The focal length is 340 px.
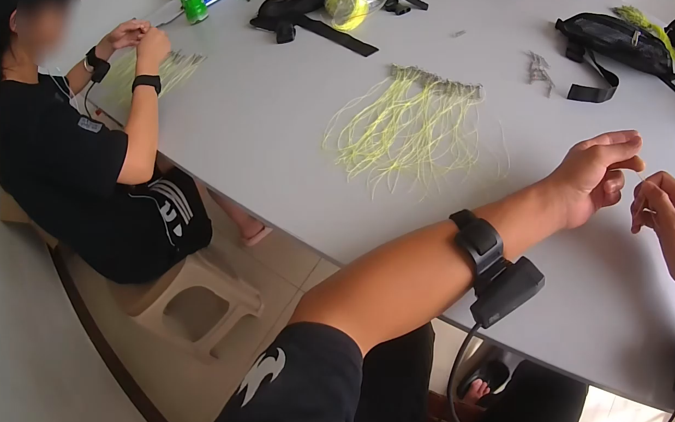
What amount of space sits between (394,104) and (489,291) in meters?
0.307

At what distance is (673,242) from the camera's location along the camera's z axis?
21.4 centimetres

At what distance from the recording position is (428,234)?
0.283 meters

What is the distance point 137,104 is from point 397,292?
0.531 meters

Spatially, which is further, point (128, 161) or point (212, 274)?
point (212, 274)

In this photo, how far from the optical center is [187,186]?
2.656 feet

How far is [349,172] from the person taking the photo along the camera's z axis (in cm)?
41.5

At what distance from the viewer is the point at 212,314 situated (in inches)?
43.20

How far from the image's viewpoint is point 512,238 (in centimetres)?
28.0

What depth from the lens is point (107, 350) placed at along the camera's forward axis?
4.081ft

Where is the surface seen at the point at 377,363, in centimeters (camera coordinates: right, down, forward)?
(4.6, 19.4, 39.3)

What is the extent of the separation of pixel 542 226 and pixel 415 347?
255mm

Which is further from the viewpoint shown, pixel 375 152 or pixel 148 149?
pixel 148 149

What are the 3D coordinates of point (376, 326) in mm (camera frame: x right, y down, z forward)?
(30, 95, 264)

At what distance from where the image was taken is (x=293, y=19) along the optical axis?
0.651m

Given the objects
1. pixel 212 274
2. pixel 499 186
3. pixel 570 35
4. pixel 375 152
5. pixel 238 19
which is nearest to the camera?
pixel 499 186

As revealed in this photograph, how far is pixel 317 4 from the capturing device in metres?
0.658

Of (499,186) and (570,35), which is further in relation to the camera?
(570,35)

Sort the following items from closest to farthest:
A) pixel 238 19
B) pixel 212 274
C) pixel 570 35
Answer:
1. pixel 570 35
2. pixel 238 19
3. pixel 212 274

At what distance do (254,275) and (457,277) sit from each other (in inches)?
40.51

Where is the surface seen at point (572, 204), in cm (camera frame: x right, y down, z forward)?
(23.2, -0.6, 27.4)

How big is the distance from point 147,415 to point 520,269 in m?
1.382

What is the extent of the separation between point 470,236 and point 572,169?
133 mm
